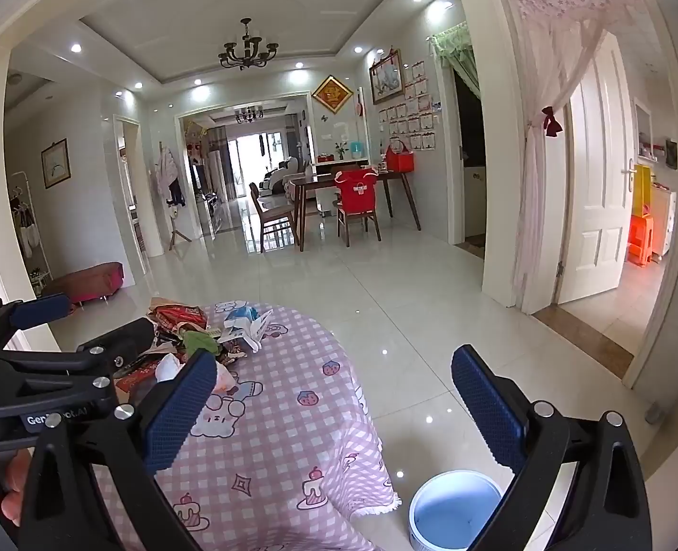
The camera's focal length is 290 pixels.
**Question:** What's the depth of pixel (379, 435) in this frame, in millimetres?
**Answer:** 1023 mm

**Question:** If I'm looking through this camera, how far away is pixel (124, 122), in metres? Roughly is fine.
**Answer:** 2.70 m

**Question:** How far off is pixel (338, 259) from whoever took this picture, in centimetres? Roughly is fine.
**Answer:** 280 cm

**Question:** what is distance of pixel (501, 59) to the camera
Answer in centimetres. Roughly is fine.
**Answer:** 114 cm

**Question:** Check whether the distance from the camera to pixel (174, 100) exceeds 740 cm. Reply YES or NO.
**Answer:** NO

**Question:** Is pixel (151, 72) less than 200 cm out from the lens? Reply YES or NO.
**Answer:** NO

